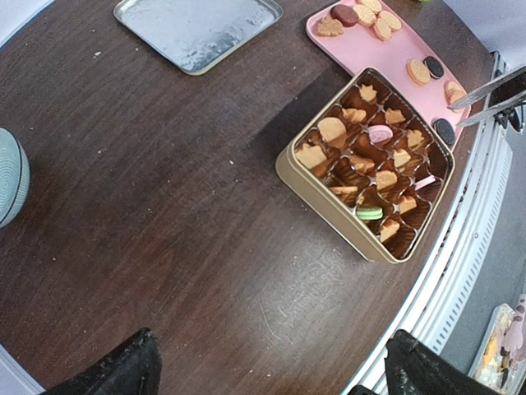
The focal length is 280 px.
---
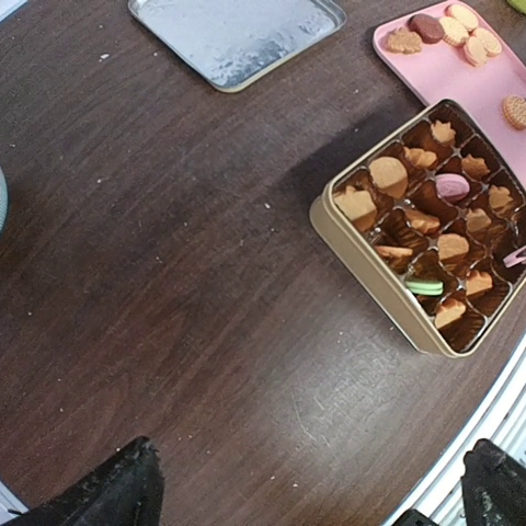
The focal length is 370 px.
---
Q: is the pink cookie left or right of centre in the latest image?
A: right
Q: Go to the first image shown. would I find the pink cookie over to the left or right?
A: right
